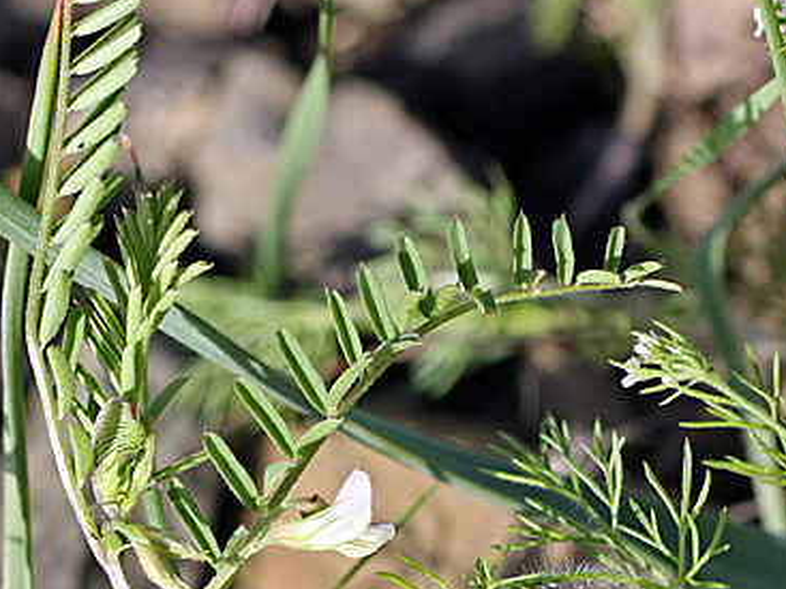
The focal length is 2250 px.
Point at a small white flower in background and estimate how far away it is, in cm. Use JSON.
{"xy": [333, 521], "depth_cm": 27.0}
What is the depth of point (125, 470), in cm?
27.6
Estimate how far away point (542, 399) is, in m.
0.452
